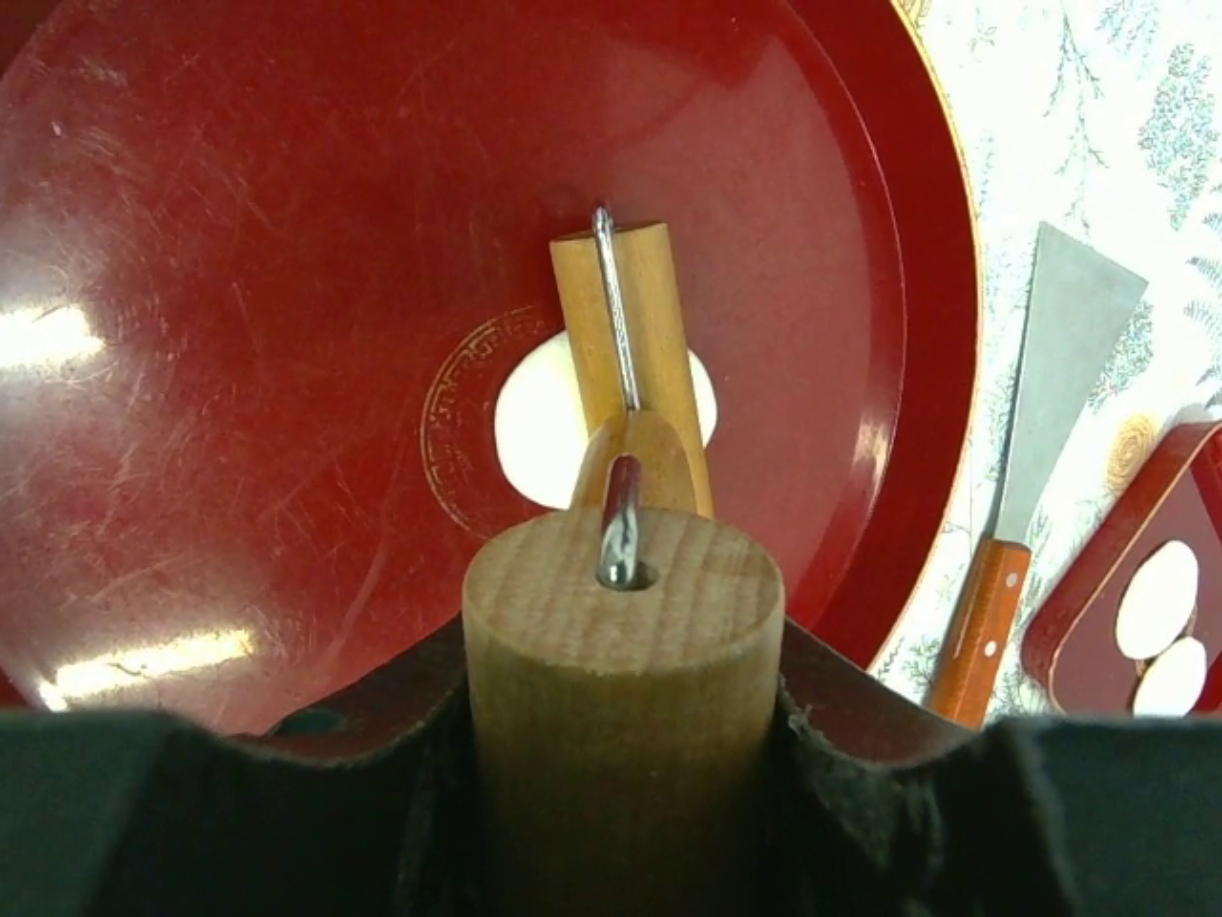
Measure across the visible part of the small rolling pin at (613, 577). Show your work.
Real size: about 3.4 cm
Edge pixels: (466, 577), (779, 577)
Size in the image = 779 - 466 = 313 px
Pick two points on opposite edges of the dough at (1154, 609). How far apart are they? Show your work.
Real size: about 6.7 cm
Edge pixels: (1130, 658), (1186, 545)
Size in the image = sqrt((1186 - 1130)^2 + (658 - 545)^2) = 126 px
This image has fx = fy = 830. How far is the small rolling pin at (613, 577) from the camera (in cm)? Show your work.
Distance = focal length * real size / size in the image = 830 * 3.4 / 313 = 9.0 cm
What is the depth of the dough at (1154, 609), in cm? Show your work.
Distance = focal length * real size / size in the image = 830 * 6.7 / 126 = 44.1 cm
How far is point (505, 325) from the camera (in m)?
0.224
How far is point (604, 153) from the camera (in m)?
0.224
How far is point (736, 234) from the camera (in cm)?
25.0
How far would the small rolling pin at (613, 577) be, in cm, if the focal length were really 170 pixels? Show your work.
Distance = focal length * real size / size in the image = 170 * 3.4 / 313 = 1.8 cm
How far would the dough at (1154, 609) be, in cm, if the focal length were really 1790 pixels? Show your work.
Distance = focal length * real size / size in the image = 1790 * 6.7 / 126 = 95.2 cm
